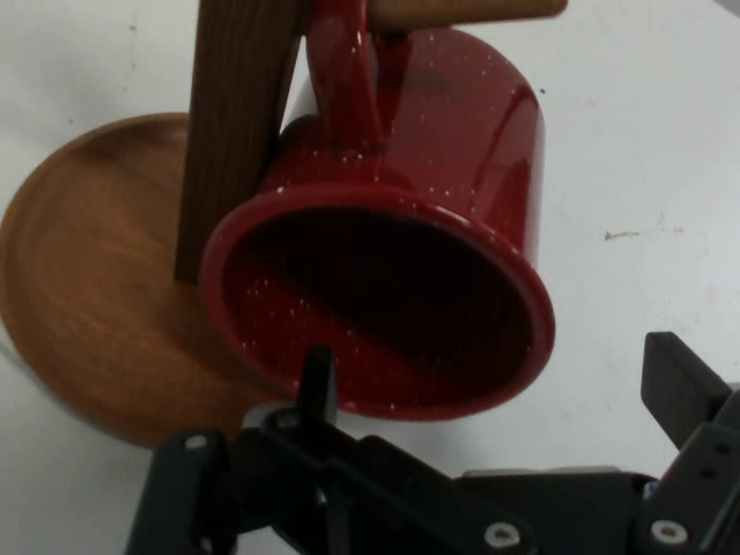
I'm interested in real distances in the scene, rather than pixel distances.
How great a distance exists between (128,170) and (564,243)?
0.665 feet

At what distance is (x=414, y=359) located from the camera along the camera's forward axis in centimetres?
22.4

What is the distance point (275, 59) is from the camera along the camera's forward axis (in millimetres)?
171

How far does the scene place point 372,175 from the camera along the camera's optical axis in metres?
0.164

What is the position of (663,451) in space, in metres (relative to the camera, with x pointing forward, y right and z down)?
(0.291, 0.121, 0.072)

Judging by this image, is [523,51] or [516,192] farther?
[523,51]

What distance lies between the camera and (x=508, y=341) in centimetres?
20.4

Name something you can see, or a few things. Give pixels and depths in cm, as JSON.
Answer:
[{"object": "red speckled mug", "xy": [393, 266], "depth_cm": 24.6}]

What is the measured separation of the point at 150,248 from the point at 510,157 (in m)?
0.139

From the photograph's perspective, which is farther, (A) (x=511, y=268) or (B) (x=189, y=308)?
(B) (x=189, y=308)

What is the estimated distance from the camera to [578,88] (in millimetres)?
412

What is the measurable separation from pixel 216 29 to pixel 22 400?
0.140m

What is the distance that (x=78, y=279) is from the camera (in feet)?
0.807

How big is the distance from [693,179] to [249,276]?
11.28 inches

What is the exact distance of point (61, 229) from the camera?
25.3 cm

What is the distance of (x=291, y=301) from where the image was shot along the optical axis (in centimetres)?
22.8

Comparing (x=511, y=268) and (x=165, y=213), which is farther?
(x=165, y=213)

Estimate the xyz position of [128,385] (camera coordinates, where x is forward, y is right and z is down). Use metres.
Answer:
(0.231, -0.079, 0.036)
